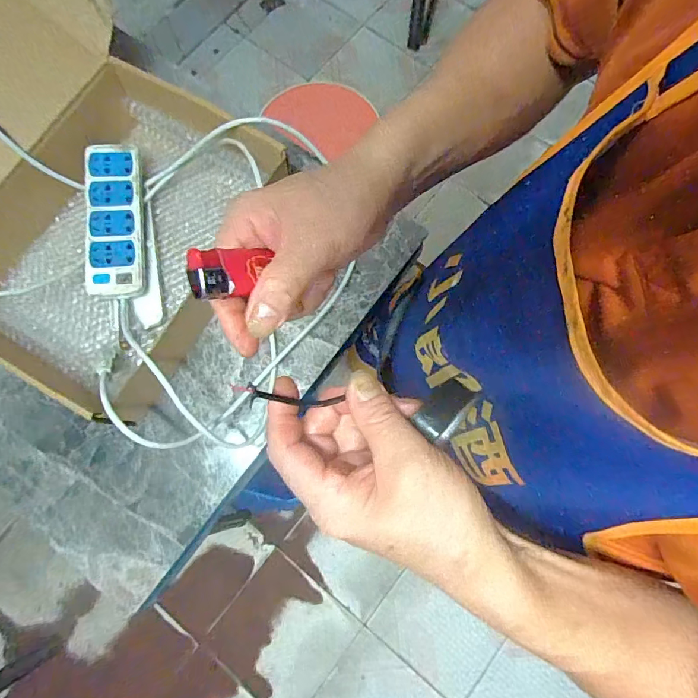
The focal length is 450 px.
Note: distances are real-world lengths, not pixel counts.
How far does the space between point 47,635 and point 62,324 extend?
100.8 cm

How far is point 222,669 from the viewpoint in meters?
1.11

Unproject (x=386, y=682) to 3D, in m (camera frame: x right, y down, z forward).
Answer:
(0.092, 0.824, 1.100)

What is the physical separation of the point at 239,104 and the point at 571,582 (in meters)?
1.70

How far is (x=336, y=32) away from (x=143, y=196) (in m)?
1.50

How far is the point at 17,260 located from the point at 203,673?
1061 mm

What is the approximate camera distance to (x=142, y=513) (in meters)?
0.53

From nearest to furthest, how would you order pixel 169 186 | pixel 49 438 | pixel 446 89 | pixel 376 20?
pixel 446 89 → pixel 49 438 → pixel 169 186 → pixel 376 20

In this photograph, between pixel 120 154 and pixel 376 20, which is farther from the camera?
pixel 376 20

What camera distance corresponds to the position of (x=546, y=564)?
0.807ft

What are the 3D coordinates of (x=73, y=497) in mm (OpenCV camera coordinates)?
(-329, 177, 533)

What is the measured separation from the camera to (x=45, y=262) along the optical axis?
1.932 feet

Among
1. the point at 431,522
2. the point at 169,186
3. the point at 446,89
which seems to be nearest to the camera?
the point at 431,522

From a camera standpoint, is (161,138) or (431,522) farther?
(161,138)

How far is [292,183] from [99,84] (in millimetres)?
493

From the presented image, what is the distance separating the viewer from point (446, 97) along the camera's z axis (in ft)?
0.91

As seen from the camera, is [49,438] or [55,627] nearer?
[49,438]

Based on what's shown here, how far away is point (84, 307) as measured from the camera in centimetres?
57.3

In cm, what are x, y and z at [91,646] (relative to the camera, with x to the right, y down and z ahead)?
(-64.8, 74.6, 112.0)

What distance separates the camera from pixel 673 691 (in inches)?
9.23

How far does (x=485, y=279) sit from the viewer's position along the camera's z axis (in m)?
0.30

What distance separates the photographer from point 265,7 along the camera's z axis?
1587mm

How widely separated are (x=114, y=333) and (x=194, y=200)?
20.8 centimetres
